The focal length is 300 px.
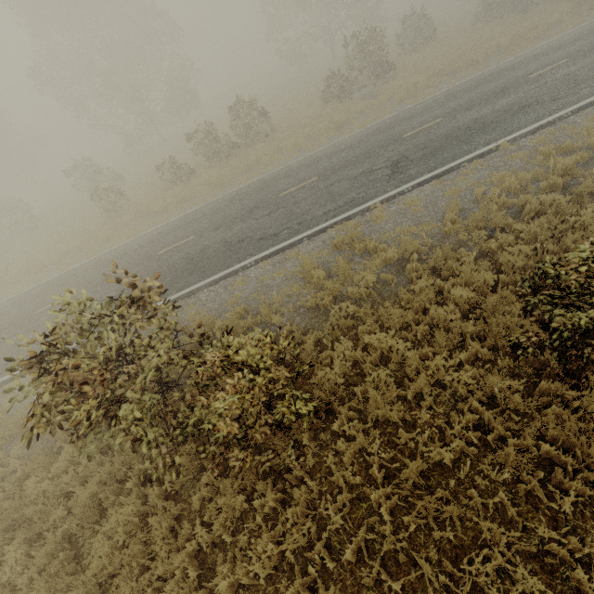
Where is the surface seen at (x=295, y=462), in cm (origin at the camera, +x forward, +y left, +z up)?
(485, 2, -271)

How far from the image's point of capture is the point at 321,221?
1025 centimetres

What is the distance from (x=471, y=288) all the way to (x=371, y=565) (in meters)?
5.21

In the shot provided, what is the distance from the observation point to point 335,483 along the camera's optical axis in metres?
4.89

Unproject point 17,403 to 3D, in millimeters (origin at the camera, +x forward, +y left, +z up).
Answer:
(9094, 8568, -3254)

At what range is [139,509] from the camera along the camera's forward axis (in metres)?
5.45

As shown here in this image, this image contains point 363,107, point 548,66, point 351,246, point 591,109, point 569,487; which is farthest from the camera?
point 363,107

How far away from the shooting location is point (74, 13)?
1008 inches

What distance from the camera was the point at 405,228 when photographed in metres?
8.69

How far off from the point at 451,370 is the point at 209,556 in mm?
4995

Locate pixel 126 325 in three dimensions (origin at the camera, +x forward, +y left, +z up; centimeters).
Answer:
(446, 256, -43)

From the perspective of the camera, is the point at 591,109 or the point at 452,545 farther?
the point at 591,109

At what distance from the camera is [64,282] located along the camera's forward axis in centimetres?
1420

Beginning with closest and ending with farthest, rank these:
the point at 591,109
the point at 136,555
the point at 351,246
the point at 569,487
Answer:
1. the point at 569,487
2. the point at 136,555
3. the point at 351,246
4. the point at 591,109

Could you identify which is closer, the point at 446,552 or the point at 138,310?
the point at 446,552

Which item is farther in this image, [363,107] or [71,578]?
[363,107]

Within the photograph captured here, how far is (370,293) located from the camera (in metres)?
7.33

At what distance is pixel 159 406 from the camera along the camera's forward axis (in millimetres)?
5188

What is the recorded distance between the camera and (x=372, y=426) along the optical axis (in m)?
5.32

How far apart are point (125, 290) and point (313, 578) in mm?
10836

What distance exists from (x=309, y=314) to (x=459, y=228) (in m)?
4.60
